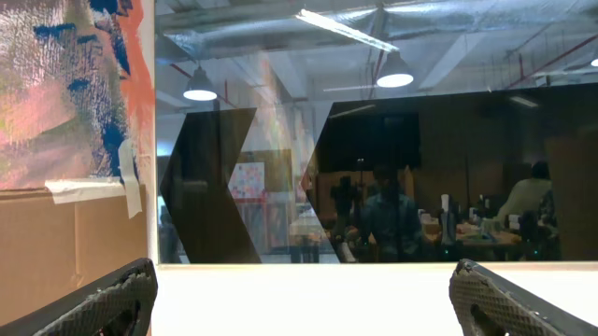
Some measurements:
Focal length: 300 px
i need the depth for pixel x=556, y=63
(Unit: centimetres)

Roughly 72.4 cm.

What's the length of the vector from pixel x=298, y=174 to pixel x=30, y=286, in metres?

Somewhere around 0.564 m.

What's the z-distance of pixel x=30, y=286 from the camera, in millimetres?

I'd say 507 mm.

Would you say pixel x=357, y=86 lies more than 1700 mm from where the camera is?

no

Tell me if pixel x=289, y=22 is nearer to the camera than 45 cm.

no

